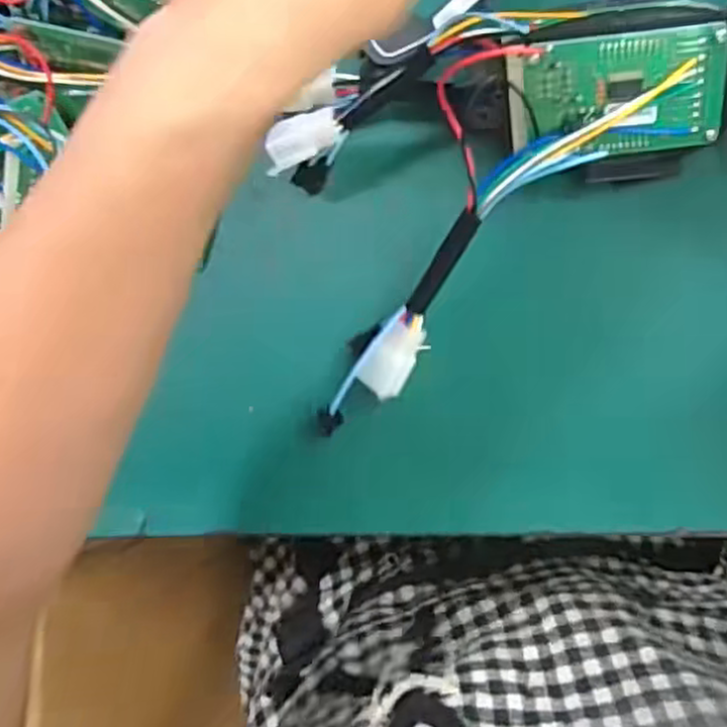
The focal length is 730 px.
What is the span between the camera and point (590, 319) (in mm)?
324

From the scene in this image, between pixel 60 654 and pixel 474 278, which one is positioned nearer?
pixel 474 278

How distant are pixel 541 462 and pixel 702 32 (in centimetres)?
19.7

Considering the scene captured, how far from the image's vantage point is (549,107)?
0.832 ft

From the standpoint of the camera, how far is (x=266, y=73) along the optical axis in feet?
0.612

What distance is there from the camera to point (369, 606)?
397mm

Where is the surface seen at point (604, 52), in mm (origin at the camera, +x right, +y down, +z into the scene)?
(87, -112, 238)

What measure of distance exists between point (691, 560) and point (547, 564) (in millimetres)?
97

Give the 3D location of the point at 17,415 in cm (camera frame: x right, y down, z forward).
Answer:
(-9.0, 1.1, 21.6)

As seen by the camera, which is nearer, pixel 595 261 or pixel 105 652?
pixel 595 261

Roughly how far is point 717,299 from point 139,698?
1.498 feet

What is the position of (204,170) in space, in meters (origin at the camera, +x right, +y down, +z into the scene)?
(-0.042, -0.053, 0.197)

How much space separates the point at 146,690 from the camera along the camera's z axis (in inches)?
22.05

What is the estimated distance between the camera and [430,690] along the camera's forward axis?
0.296 metres

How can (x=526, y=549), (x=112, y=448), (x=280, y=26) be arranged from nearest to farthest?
(x=280, y=26) < (x=112, y=448) < (x=526, y=549)

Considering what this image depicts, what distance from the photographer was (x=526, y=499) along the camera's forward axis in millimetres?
341

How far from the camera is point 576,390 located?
0.329 metres

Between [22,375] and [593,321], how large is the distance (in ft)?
0.739

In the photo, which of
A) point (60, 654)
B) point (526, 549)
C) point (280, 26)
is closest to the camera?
point (280, 26)

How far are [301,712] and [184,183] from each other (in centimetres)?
26.5

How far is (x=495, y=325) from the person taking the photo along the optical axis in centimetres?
33.3

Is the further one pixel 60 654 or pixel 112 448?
pixel 60 654

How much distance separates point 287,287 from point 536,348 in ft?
0.382
